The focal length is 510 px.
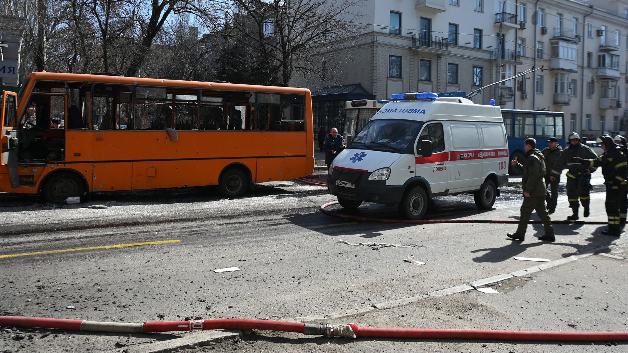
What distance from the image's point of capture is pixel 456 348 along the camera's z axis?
4383 millimetres

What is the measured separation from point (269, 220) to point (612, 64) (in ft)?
193

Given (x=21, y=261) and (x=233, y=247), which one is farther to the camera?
(x=233, y=247)

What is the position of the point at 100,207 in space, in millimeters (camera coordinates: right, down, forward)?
(-4578, 655, 10872)

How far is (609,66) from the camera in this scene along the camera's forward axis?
56.1 metres

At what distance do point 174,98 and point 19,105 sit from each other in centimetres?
336

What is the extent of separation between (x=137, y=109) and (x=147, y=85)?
0.63 meters

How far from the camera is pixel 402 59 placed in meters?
37.4

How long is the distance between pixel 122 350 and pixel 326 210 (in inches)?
294

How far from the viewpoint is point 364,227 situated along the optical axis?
966 cm

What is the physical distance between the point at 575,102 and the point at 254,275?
180ft

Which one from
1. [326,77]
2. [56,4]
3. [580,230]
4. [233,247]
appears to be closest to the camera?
[233,247]

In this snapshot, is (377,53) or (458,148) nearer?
(458,148)

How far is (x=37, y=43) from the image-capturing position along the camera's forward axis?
800 inches

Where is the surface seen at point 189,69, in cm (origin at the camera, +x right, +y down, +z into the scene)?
(-696, -598, 2833)

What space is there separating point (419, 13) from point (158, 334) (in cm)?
3724

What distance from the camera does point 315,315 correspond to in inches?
194

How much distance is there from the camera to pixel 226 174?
13389 mm

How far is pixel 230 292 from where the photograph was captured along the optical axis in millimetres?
5581

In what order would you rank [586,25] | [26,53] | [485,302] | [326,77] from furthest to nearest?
[586,25] > [326,77] > [26,53] > [485,302]

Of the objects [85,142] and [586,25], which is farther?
[586,25]

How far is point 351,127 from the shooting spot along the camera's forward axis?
72.9 ft

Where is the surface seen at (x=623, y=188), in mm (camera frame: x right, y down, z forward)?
(5842, 233, 9656)
